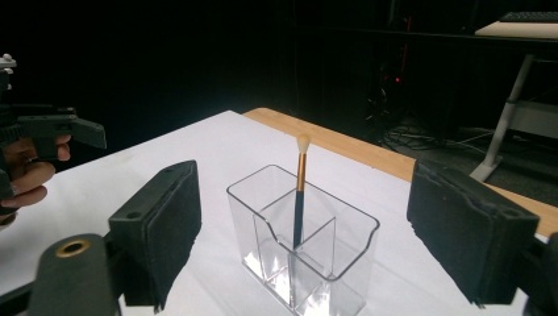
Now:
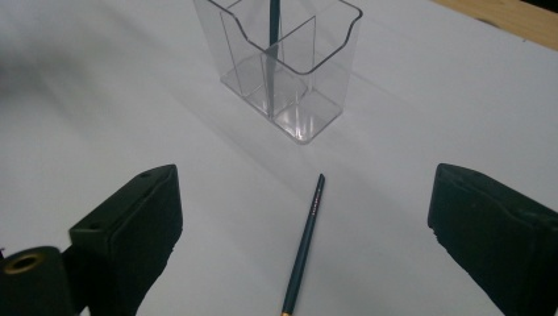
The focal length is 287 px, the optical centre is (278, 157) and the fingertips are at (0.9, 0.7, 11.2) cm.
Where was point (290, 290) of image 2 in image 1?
out of view
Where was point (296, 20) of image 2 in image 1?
[318, 221]
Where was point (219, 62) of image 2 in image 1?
[243, 244]
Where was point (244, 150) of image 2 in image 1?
out of view
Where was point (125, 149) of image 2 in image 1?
out of view
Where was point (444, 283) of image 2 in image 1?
out of view
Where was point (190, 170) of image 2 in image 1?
out of view
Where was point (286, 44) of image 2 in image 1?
[310, 243]
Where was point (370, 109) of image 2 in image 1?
[393, 300]
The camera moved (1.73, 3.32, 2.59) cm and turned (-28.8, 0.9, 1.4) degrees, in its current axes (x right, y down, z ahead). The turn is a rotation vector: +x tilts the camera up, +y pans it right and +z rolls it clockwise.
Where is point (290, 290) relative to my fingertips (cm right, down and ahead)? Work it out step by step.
Match in image 1: out of view, so can't triangulate
Depth ≈ 20.1 cm
Right of the camera = (x - centre x) · depth / focal length = (290 - 278) · 20.1 / 287 = 0.8 cm
Down from the camera = (y - centre y) · depth / focal length = (290 - 157) · 20.1 / 287 = 9.3 cm
Offset = (right, down, depth) - fingertips = (0.8, 9.3, 20.1) - (0.9, 0.7, 11.2) = (-0.1, 8.6, 8.9) cm
Is that point where the fingertips would close? no
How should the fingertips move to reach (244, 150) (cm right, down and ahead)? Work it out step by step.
Match in image 1: out of view, so can't triangulate
Depth ≈ 26.5 cm
Right of the camera = (x - centre x) · depth / focal length = (244 - 278) · 26.5 / 287 = -3.1 cm
Down from the camera = (y - centre y) · depth / focal length = (150 - 157) · 26.5 / 287 = -0.6 cm
Offset = (right, down, depth) - fingertips = (-3.1, -0.6, 26.5) - (0.9, 0.7, 11.2) = (-4.0, -1.3, 15.3) cm
Is that point where the fingertips would close? no
